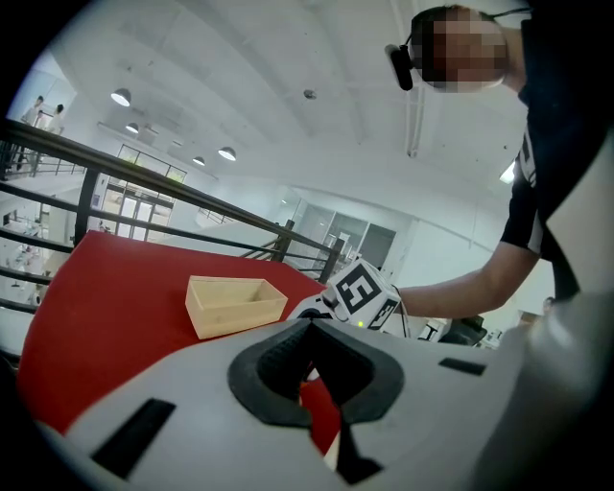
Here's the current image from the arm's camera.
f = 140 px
Looking at this photo, what's the depth of the spot at 308,153? [m]
3.55 meters
Need the farther of the spot at 318,187 and the spot at 279,183 from the camera.
The spot at 279,183
What is the distance between the camera and the spot at 220,290? [m]
0.34 meters
